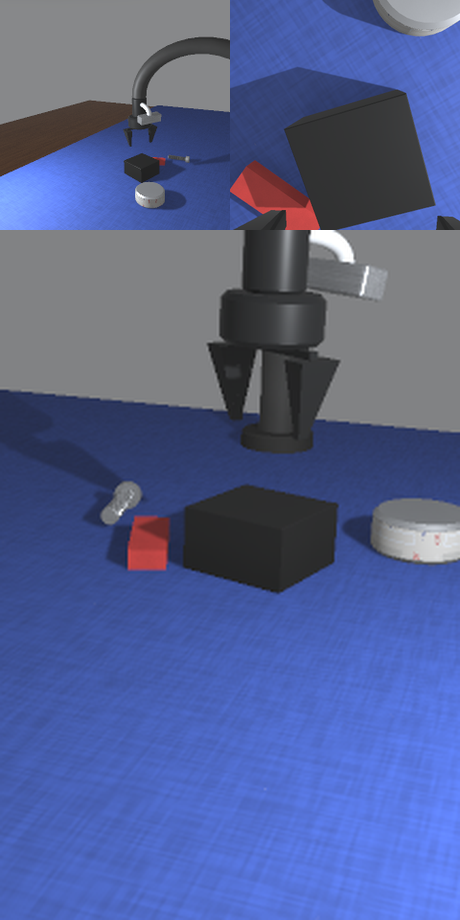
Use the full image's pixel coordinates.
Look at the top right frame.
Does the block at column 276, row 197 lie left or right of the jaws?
left
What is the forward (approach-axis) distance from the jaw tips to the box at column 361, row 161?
approx. 6.1 centimeters
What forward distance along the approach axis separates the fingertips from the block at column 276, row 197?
approx. 9.8 centimeters
